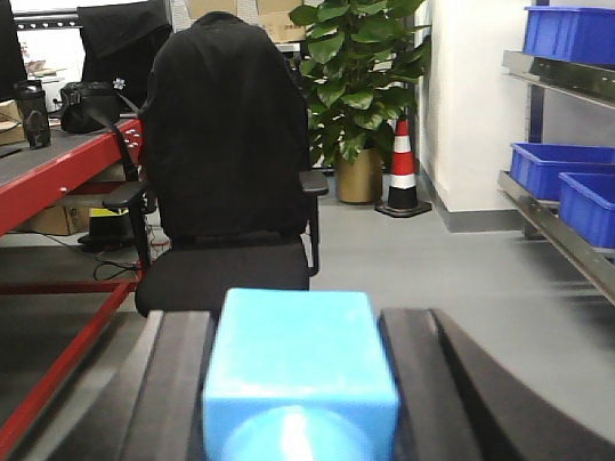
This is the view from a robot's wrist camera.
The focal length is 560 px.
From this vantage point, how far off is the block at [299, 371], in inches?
It's 3.4 in away.
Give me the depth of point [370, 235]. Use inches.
Somewhere near 109.0 in.
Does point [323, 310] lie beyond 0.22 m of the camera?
No
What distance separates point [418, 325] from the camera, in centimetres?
I'd estimate 9.9 cm.
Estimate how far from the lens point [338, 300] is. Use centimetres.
I'd estimate 10.6 cm.
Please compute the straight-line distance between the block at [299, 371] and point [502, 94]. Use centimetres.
Around 266.9 cm.
